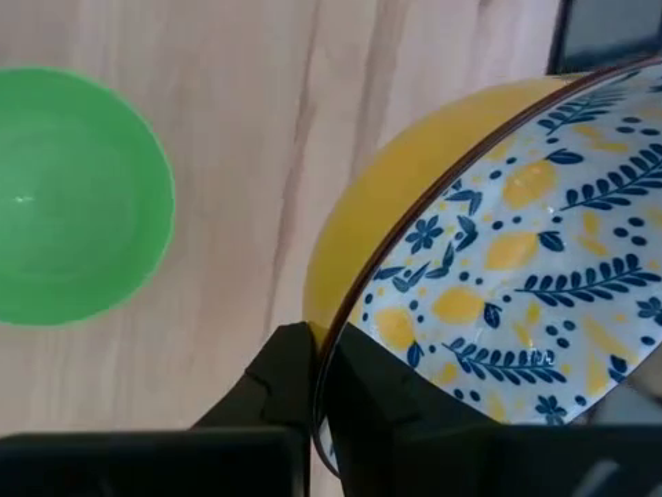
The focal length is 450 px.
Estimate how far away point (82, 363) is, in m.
0.27
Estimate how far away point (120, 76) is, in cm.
25.3
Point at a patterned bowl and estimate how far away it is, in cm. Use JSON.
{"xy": [526, 287], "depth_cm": 14.8}
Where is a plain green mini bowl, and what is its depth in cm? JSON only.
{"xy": [32, 181], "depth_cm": 23.4}
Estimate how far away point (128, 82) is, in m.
0.26
